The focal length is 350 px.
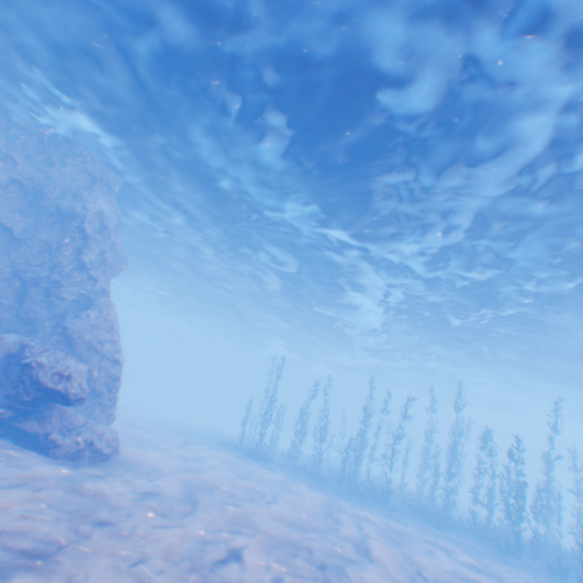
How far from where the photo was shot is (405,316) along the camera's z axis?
2705 cm

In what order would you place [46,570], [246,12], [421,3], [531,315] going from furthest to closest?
1. [531,315]
2. [246,12]
3. [421,3]
4. [46,570]

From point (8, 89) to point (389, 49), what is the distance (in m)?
15.9

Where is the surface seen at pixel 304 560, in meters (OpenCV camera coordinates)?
(0.32, 6.67, 8.53)

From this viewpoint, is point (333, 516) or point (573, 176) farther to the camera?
point (333, 516)

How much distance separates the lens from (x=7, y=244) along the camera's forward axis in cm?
1456

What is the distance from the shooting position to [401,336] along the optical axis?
31.9 meters

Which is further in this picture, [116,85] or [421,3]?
[116,85]

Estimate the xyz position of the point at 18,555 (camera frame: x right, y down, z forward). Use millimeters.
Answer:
(-4258, 4107, 5240)

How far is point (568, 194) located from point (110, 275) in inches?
793

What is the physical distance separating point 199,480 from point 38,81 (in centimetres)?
1704

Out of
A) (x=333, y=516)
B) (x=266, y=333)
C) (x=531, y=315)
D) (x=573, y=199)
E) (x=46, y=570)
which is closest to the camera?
(x=46, y=570)

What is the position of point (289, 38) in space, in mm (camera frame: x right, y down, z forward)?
(-74, -6984, 9944)

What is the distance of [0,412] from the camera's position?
32.4ft

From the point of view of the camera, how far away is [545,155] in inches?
442

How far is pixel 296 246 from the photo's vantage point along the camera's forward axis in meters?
21.2

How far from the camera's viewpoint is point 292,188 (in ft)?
52.8

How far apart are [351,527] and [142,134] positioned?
1825 centimetres

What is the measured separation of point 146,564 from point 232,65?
13.0 metres

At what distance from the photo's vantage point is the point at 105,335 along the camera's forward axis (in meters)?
15.2

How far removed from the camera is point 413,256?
1871cm

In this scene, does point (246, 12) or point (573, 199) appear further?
point (573, 199)

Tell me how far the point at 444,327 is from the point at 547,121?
1894 cm
